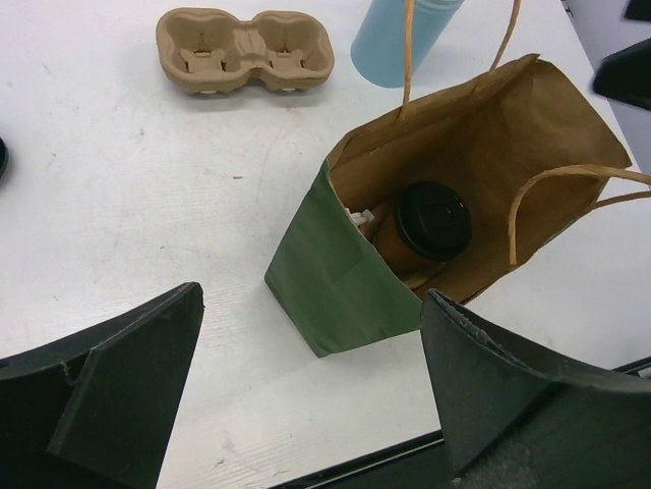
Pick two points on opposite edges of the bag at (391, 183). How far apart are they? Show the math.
Actual span ≈ 31.5 cm
Edge pixels: (265, 275), (554, 67)
Span in the image = √((554 − 265)² + (275 − 67)²) = 356 px
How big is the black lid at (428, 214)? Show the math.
Actual span ≈ 8.2 cm
Edge pixels: (404, 190), (462, 249)
Span in the image = √((462 − 404)² + (249 − 190)²) = 83 px
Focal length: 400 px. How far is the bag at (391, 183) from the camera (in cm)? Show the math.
Distance from the camera = focal length × actual span ÷ span in the image = 400 × 31.5 ÷ 356 = 35.4 cm
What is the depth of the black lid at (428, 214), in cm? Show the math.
Distance from the camera = focal length × actual span ÷ span in the image = 400 × 8.2 ÷ 83 = 39.5 cm
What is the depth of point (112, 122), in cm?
47.2
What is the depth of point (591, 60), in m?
0.803
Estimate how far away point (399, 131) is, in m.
0.283
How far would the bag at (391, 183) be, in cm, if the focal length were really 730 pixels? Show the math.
Distance from the camera = focal length × actual span ÷ span in the image = 730 × 31.5 ÷ 356 = 64.6 cm
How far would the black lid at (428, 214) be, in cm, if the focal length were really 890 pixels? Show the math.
Distance from the camera = focal length × actual span ÷ span in the image = 890 × 8.2 ÷ 83 = 87.9 cm
